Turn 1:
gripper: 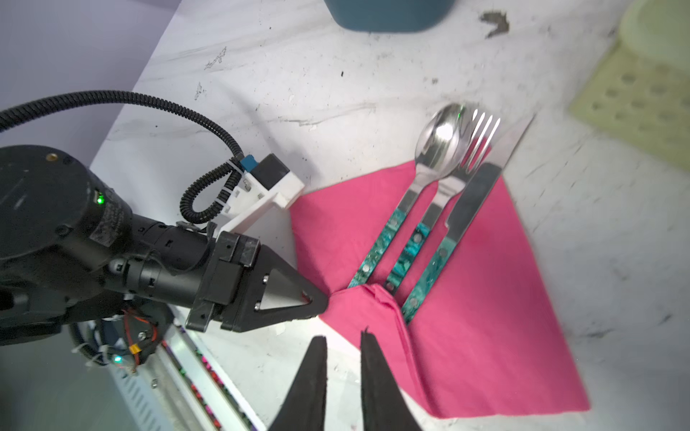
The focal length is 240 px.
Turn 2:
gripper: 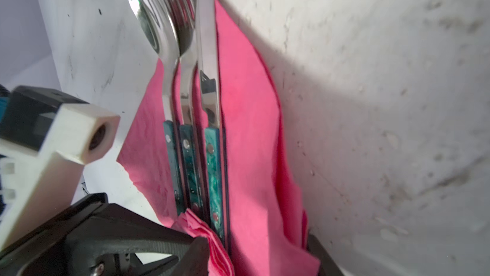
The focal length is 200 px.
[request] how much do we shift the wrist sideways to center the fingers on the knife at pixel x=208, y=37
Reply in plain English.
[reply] Seen from the wrist camera, the knife at pixel x=208, y=37 is offset from the fingertips by 23 millimeters to the left.
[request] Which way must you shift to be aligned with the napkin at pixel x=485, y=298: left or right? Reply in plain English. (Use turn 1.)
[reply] To center on the napkin at pixel x=485, y=298, the arm must translate right.
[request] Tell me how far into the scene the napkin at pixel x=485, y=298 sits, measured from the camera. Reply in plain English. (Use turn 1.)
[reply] Along the camera's viewing axis, the napkin at pixel x=485, y=298 is 191 millimeters out.
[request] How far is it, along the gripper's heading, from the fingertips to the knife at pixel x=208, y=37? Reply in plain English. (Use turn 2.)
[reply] In the gripper's forward direction, the gap from the tips to the knife at pixel x=208, y=37 measures 61 millimeters.
